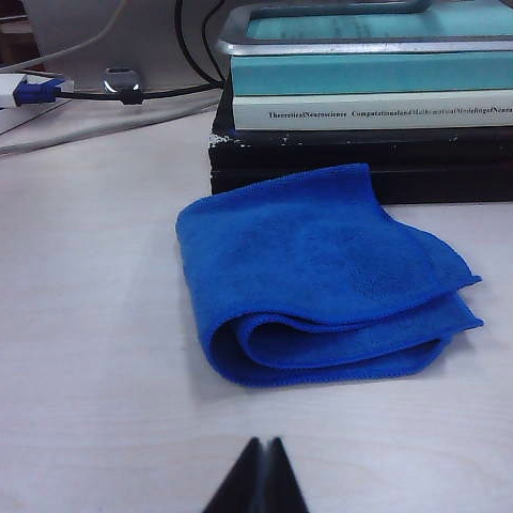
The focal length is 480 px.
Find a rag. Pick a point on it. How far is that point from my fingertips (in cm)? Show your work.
Where the fingertips would meet: pixel (264, 444), depth ≈ 9.6 cm
Rag: pixel (321, 273), depth ≈ 29.3 cm
Ahead = object depth − fingertip depth = 29.3 − 9.6 = 19.7 cm
Right of the fingertips ≈ 1.6 cm
Down from the fingertips ≈ -2.6 cm
Distance = √(ahead² + right² + down²) = √(19.7² + 1.6² + (-2.6)²) = 19.9 cm
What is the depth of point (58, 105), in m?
0.557
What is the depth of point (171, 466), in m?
0.217
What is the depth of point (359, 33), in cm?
41.5
